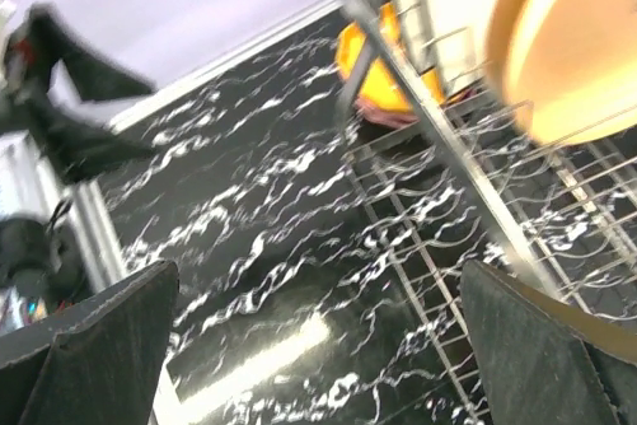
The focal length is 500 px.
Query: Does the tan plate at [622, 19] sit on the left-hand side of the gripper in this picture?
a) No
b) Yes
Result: a)
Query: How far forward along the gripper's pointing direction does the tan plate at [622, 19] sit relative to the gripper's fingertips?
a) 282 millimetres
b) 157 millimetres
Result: b)
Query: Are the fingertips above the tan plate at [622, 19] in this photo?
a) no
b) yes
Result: a)
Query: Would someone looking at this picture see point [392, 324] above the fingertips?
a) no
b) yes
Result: a)
